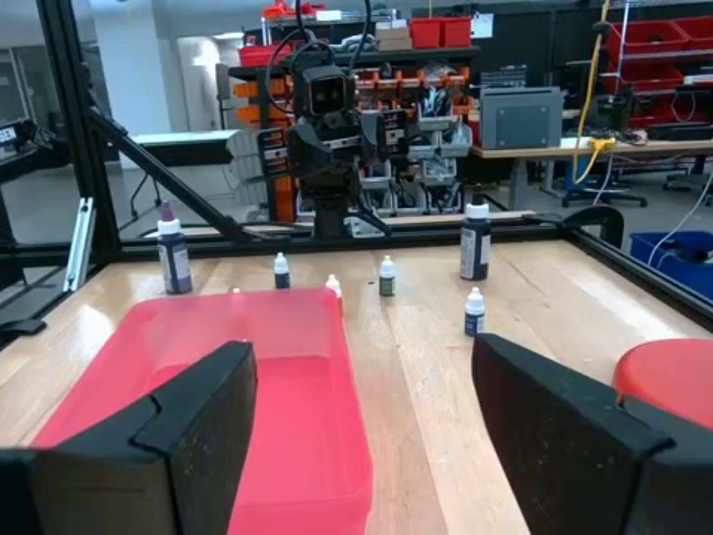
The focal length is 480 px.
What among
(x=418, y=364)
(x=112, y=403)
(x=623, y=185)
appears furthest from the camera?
(x=623, y=185)

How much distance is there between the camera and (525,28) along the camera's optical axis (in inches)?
127.20

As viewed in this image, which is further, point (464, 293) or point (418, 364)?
point (464, 293)

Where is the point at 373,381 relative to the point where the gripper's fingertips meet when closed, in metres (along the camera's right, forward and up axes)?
(0.012, 0.312, -0.080)

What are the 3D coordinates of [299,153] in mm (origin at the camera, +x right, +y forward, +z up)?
(-65, 541, 128)

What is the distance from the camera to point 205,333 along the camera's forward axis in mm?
439

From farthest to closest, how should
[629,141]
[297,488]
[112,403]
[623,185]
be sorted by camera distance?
[623,185] → [629,141] → [112,403] → [297,488]

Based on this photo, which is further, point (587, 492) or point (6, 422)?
point (6, 422)

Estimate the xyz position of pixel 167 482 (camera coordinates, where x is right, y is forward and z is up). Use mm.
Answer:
(-23, 56, -26)

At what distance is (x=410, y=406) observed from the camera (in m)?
0.39

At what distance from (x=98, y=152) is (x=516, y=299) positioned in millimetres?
598

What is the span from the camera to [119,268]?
0.71m

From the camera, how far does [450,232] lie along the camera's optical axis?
77.5 cm

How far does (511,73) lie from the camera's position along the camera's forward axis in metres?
3.08

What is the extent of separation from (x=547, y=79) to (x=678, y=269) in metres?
1.76

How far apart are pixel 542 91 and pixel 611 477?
7.089ft

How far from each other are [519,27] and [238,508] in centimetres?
361.9

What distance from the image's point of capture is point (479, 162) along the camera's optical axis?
2.25 meters

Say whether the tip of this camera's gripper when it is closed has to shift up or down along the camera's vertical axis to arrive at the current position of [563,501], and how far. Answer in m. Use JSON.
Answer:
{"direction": "down", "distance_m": 0.018}

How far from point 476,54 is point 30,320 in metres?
1.76

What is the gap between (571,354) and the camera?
457 millimetres

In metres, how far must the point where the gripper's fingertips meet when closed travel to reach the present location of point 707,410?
0.33

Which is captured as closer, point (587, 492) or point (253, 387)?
point (587, 492)

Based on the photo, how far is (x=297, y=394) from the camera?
404 millimetres

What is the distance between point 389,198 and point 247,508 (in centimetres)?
202.6

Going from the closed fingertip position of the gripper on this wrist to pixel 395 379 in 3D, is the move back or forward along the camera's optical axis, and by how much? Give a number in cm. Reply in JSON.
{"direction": "forward", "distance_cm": 31.4}

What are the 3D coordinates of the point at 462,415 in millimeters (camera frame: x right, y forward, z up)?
(81, 377, -114)
